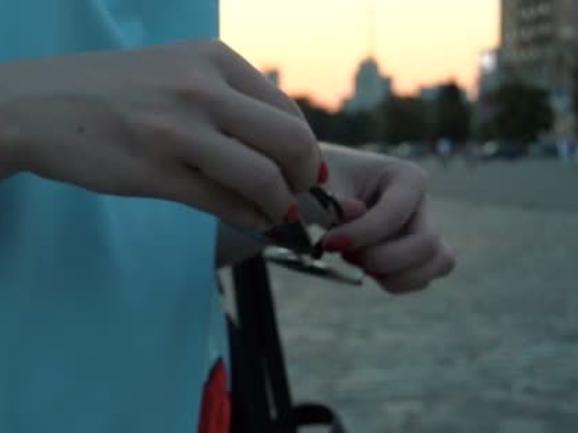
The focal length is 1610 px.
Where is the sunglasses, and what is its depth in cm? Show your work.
Pixel: (303, 245)
Endpoints: (235, 228), (362, 275)
Span in pixels = √((362 − 235)² + (275 − 228)²) = 135 px
Physical span ≈ 6.5 cm
Depth = focal length × physical span ÷ span in pixels = 1610 × 6.5 ÷ 135 = 77.5 cm
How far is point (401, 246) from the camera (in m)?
0.821
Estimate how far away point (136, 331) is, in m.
0.732
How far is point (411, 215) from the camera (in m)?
0.835
